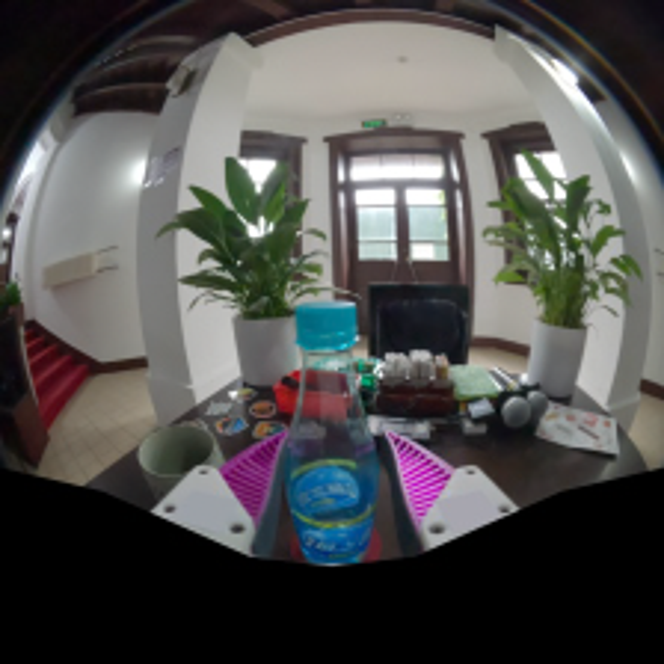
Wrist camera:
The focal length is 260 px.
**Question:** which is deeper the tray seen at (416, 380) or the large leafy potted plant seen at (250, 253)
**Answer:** the tray

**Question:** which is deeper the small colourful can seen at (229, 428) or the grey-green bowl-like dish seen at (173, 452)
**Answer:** the small colourful can

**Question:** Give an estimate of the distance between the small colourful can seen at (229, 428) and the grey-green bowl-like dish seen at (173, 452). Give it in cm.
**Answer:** 16.5 cm

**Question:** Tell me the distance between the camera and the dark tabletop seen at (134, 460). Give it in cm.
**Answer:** 26.8 cm

